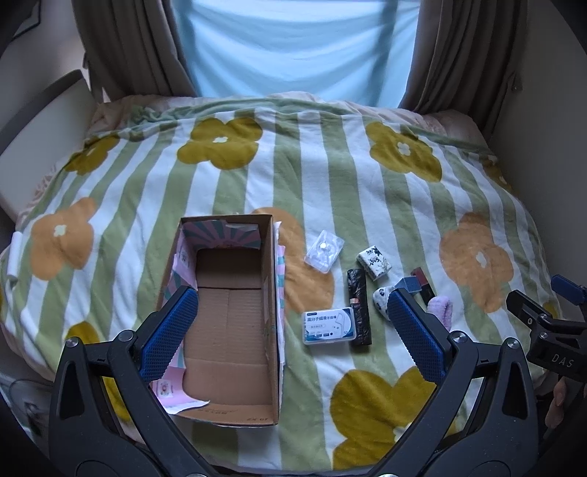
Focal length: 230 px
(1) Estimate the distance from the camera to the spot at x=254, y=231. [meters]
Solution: 0.389 meters.
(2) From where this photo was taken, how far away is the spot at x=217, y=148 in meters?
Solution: 0.569 meters.
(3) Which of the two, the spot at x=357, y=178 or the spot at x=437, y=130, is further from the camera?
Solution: The spot at x=437, y=130.
